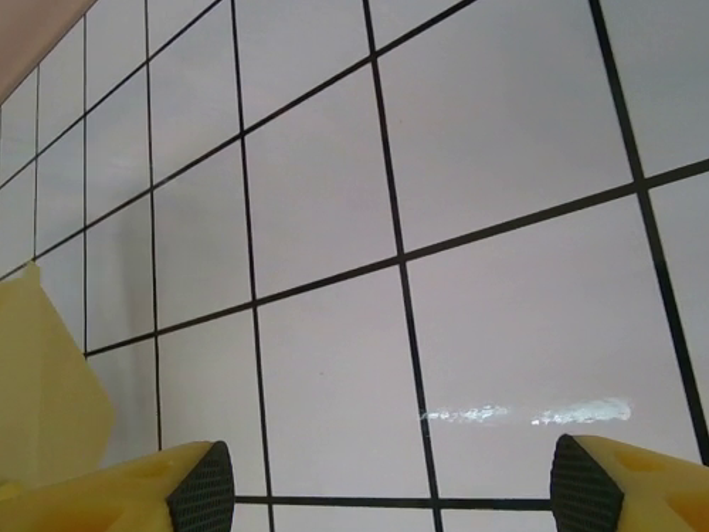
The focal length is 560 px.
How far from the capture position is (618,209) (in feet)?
0.61

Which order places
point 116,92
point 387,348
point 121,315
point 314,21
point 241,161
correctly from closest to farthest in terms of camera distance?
1. point 387,348
2. point 314,21
3. point 241,161
4. point 121,315
5. point 116,92

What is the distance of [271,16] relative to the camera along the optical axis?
32.1 cm

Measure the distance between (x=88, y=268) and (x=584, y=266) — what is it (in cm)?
38.0

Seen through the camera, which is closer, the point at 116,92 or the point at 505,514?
the point at 505,514

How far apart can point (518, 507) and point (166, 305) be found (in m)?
0.25

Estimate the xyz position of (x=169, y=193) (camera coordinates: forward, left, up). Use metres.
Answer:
(0.374, 0.122, 0.048)

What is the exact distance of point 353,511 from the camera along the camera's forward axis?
24.6 centimetres

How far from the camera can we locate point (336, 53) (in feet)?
0.93

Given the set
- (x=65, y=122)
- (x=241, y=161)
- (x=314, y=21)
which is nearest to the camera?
(x=314, y=21)

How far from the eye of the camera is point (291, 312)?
28.5 centimetres

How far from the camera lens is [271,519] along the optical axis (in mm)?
281

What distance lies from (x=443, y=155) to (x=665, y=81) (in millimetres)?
87

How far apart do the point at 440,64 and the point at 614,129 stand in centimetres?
8.4

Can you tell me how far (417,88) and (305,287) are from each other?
0.11 m

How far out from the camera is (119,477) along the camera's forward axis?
7.8 centimetres

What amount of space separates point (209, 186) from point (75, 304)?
18.5cm

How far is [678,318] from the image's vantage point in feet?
0.56

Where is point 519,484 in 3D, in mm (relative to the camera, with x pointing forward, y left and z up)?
(198, -59, -78)

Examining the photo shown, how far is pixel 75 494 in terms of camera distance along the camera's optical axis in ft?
0.24

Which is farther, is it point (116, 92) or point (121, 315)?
point (116, 92)

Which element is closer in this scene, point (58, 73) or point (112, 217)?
point (112, 217)

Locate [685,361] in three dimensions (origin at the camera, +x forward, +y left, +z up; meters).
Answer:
(0.167, -0.102, -0.029)
